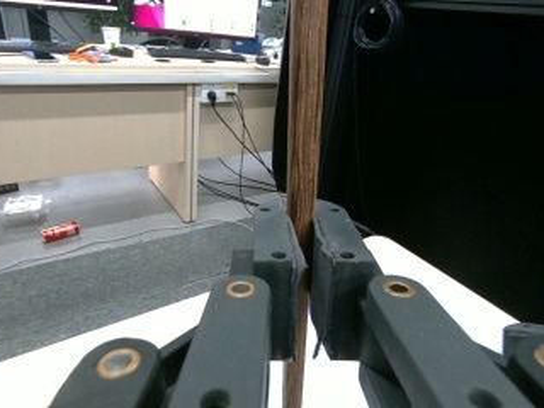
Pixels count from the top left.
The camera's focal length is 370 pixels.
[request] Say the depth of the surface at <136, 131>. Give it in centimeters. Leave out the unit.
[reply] 148.0
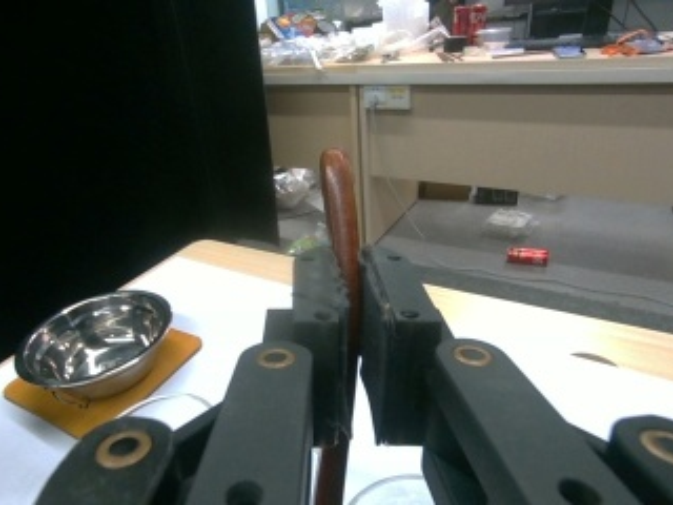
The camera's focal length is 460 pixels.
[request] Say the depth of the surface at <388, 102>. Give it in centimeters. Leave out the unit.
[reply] 165.0
